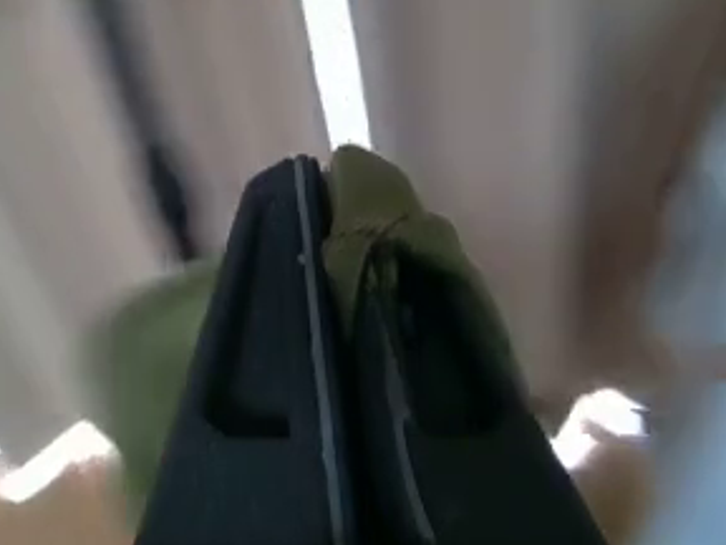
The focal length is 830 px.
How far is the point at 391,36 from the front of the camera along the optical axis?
64.9cm

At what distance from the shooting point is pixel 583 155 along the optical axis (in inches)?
30.78

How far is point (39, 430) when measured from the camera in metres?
1.130

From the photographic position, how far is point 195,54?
66.3 centimetres

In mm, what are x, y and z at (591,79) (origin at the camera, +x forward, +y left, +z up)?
(714, -192, 166)

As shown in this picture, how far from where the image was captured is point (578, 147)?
0.773 m

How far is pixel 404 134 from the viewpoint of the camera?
2.435 feet

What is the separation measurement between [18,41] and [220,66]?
169 mm

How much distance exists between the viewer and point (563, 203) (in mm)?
826

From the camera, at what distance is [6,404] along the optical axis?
1078mm

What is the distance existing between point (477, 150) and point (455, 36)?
13.3 centimetres

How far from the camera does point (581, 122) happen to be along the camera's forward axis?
0.749 meters

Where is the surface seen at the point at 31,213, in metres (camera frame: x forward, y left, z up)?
(0.792, 0.337, 0.060)

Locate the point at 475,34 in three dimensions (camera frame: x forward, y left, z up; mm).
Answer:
(659, -88, 192)

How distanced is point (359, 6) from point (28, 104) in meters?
0.306
